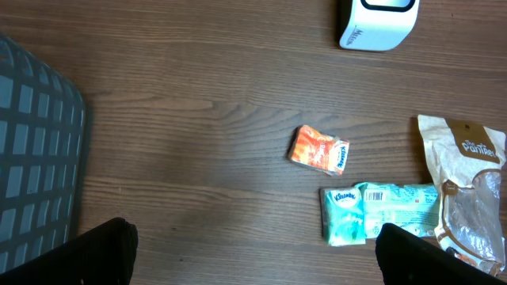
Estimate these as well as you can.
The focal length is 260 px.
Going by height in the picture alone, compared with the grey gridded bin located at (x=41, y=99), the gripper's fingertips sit lower.
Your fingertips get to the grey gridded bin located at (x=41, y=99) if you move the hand 0.20 meters to the left, 0.00 meters up and 0.16 meters forward.
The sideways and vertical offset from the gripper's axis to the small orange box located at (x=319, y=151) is 0.09 meters to the right and 0.09 meters down.
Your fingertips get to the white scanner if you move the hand 0.16 meters to the right, 0.07 meters up and 0.30 meters forward.
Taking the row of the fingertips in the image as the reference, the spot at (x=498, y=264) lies below it.
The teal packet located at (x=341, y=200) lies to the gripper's right.
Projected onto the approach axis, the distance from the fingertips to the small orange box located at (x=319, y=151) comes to 0.24 meters.
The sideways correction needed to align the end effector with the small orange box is 0.09 meters to the right.
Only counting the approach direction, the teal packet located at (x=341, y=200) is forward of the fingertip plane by 0.21 meters.
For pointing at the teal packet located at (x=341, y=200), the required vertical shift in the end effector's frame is down.
